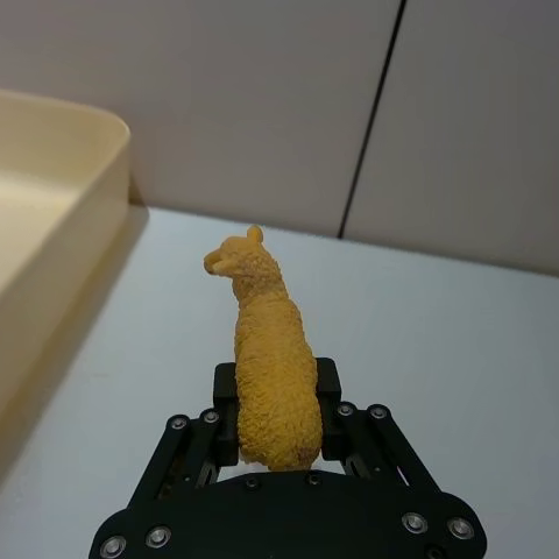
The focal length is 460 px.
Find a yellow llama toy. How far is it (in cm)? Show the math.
Pixel: (269, 331)
Edges: (236, 356), (307, 342)
Apparent size = √((307 − 236)² + (356 − 342)²) = 72 px
Physical size ≈ 2.6 cm
Depth = focal length × physical size ÷ apparent size = 460 × 2.6 ÷ 72 = 16.6 cm
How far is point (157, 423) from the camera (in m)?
0.251
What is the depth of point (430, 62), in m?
0.314
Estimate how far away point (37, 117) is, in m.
0.364
